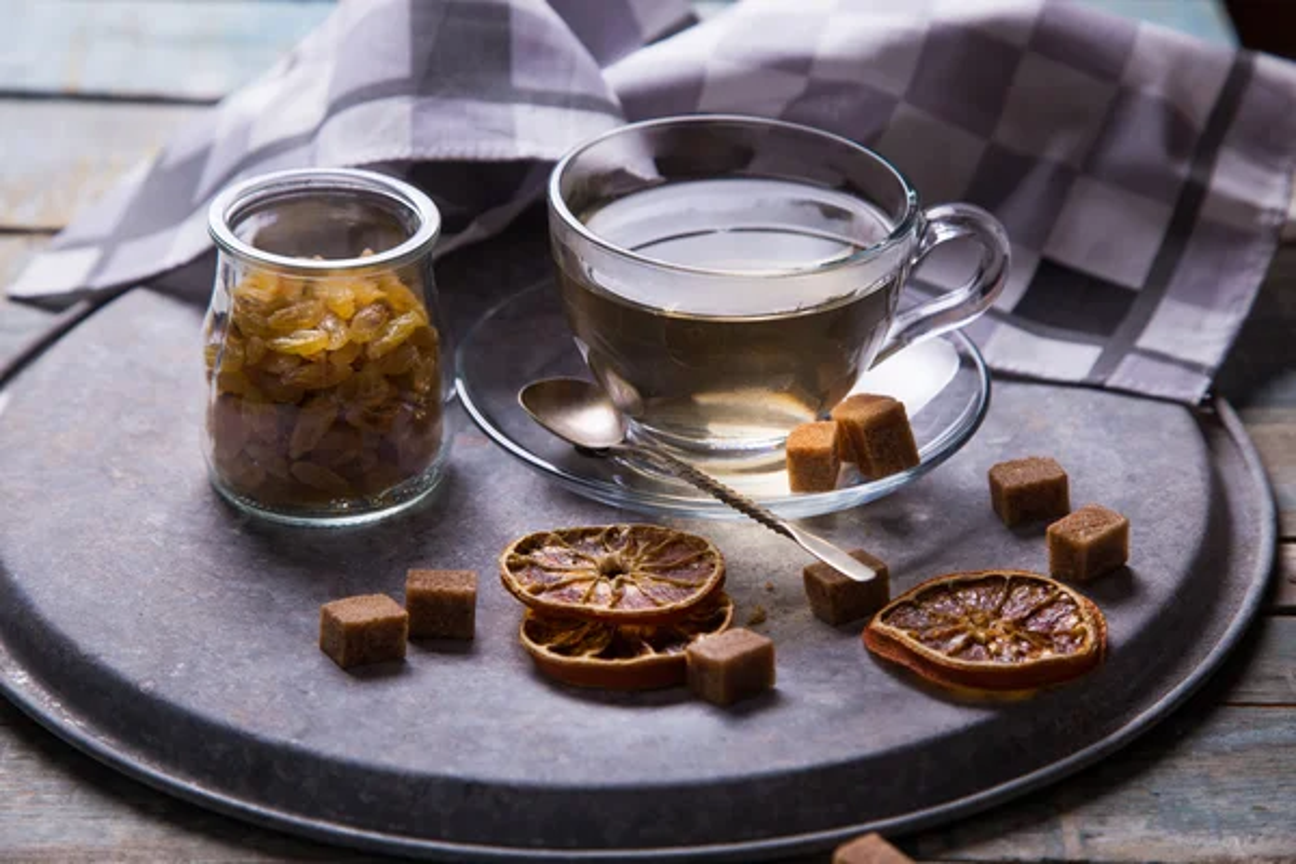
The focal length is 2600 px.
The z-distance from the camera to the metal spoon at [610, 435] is 68.0 centimetres.
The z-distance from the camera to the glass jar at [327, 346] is 63.3 centimetres.
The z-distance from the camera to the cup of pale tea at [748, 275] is 63.1 centimetres.
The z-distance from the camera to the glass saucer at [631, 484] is 66.4 centimetres.
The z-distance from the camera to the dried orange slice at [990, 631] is 60.4 centimetres.
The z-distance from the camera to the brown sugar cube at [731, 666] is 58.6 centimetres.
